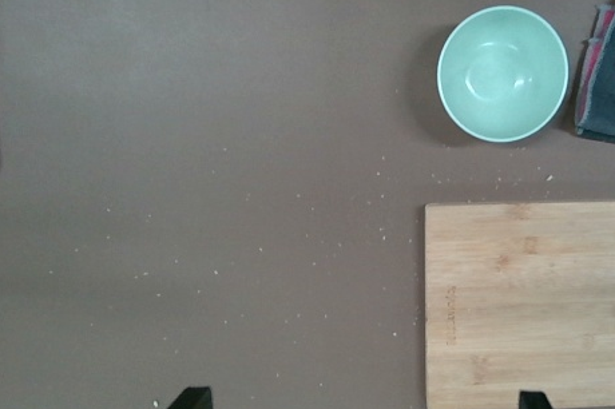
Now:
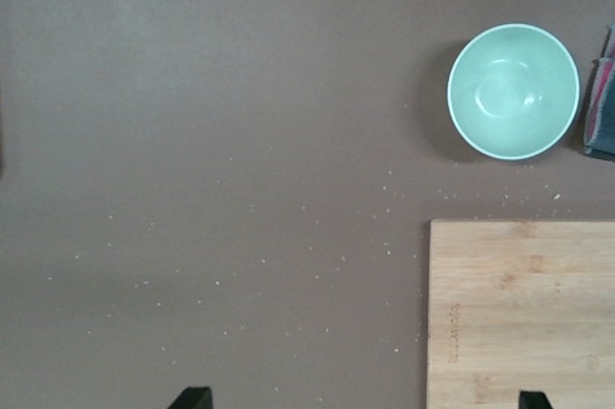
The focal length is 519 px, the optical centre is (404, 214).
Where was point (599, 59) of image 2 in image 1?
[588, 39]
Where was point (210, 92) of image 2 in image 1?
[202, 83]
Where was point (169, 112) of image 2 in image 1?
[162, 104]
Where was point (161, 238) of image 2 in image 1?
[158, 229]
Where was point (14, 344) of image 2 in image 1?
[17, 337]
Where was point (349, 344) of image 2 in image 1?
[348, 329]
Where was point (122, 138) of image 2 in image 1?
[116, 131]
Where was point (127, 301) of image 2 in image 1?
[128, 292]
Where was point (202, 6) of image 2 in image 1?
out of view
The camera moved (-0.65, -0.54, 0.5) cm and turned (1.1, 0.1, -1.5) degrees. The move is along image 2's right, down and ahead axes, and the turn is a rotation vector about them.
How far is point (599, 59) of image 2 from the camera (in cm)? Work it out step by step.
In image 1: (588, 39)
Lens distortion: small
With the camera's turn undone = (588, 39) rotated by (-1.1, -0.1, 1.5) degrees = (590, 55)
Shift in x = 590 - 599 = -9 px, too small to triangulate
Depth ≈ 50.8 cm
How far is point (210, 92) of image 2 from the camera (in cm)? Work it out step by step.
In image 1: (202, 83)
Lens distortion: small
With the camera's turn undone = (202, 83) rotated by (-1.1, -0.1, 1.5) degrees = (205, 88)
Shift in x = 205 - 210 = -5 px, too small to triangulate
Depth ≈ 50.7 cm
